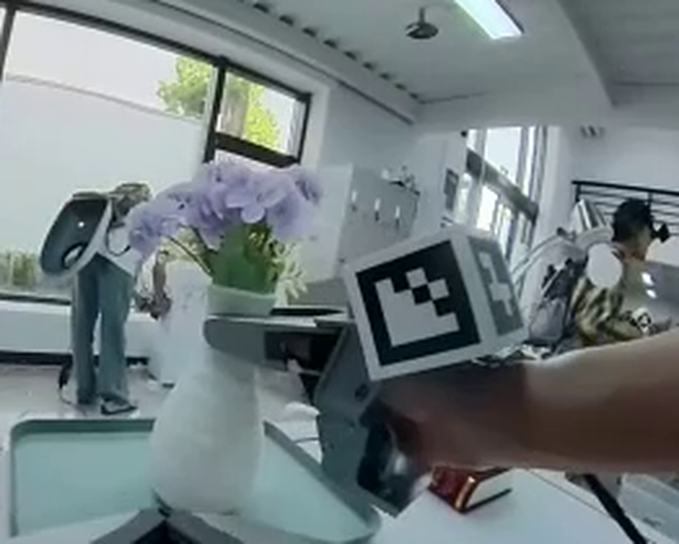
Between point x=203, y=104 and point x=19, y=325, which is at greater depth?
point x=203, y=104
Looking at this photo, what's the depth of point x=99, y=97 (m)? A rough figure will do.
2.3 m
what is distance between point x=244, y=81 and point x=519, y=379
In m, please. A rough figure will do.
3.5 m
What's the depth to point x=519, y=379 (m)? A rough figure will do.
0.2 m
